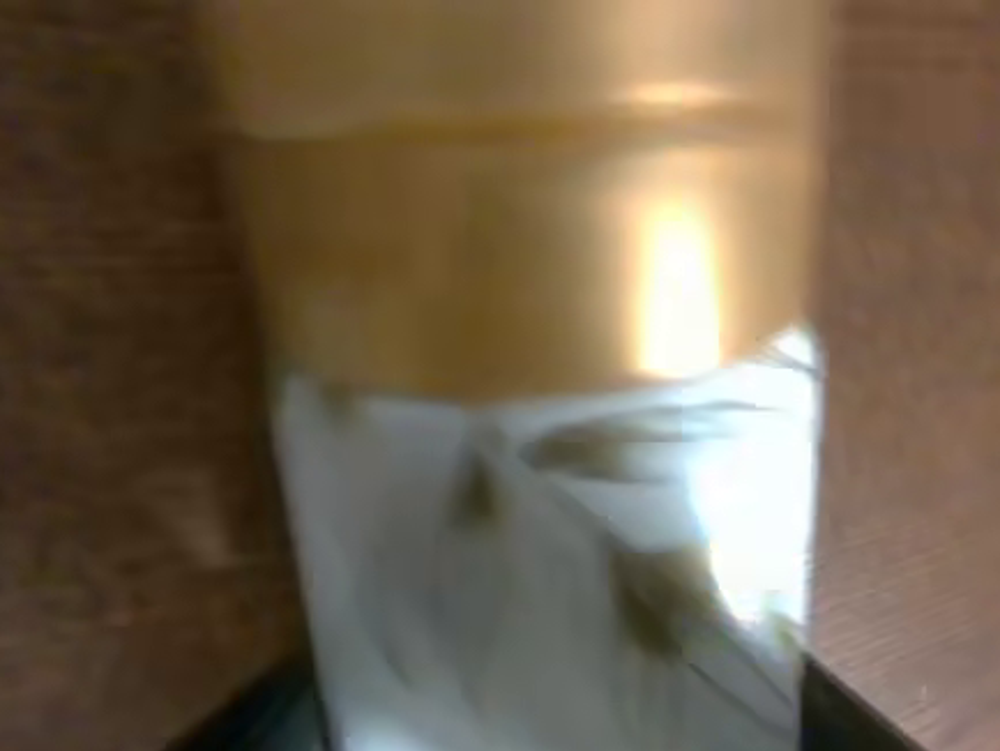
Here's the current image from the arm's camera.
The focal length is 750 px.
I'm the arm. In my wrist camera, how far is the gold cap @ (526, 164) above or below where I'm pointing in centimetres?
6.1 cm up

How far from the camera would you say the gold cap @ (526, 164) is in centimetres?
approx. 8.7 cm

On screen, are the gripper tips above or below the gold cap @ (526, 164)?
below

